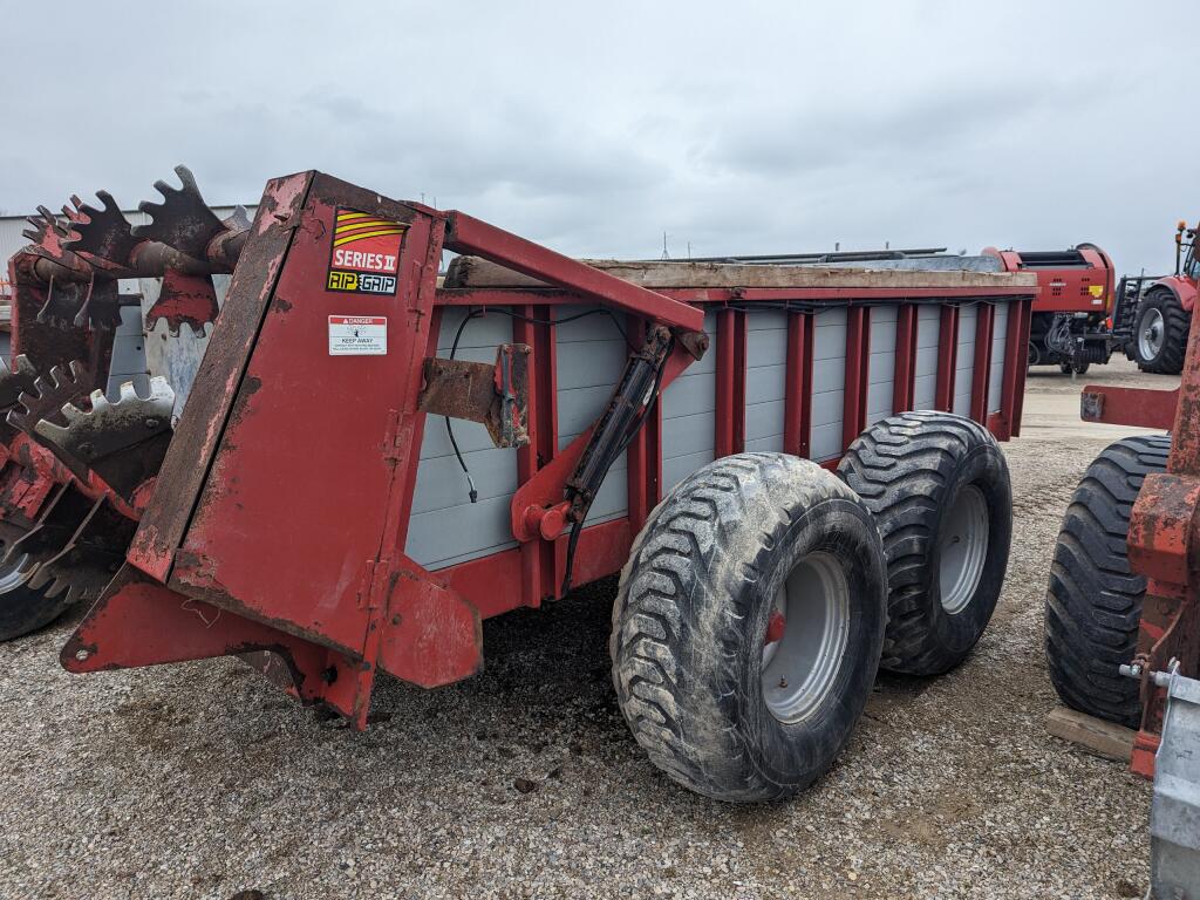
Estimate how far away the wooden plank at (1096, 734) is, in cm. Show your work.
Edges: (1046, 719), (1132, 749)
Physical size: about 32.9 cm
Apparent size = sqrt((1132 - 1046)^2 + (749 - 719)^2) = 91 px
Focal length: about 870 px
Depth = focal length * physical size / apparent size = 870 * 32.9 / 91 = 314.5 cm
